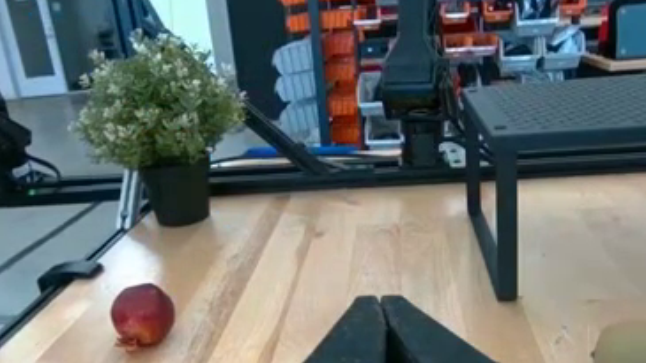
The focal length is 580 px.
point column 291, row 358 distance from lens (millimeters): 404
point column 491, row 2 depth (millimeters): 2309
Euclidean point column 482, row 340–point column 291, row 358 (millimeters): 137
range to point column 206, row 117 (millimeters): 639
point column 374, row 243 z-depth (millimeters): 584
